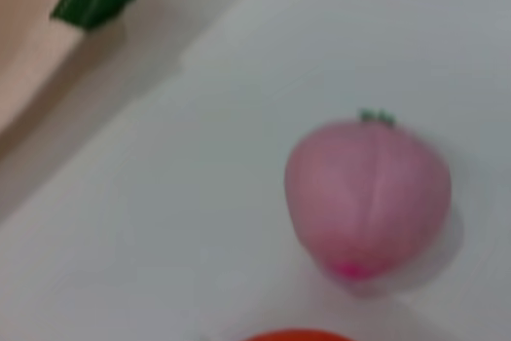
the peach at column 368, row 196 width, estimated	6.3 centimeters
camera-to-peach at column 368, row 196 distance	22.3 centimeters
